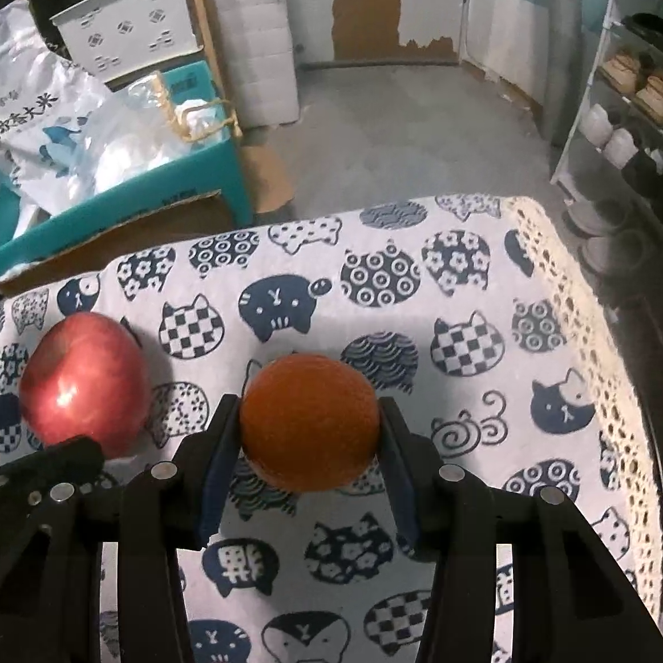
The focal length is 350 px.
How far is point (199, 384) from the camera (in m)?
0.181
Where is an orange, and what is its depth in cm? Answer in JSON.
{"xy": [310, 411], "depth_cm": 9.5}
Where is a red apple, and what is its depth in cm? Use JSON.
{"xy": [85, 382], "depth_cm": 12.3}
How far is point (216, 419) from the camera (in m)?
0.102
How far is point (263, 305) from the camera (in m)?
0.182
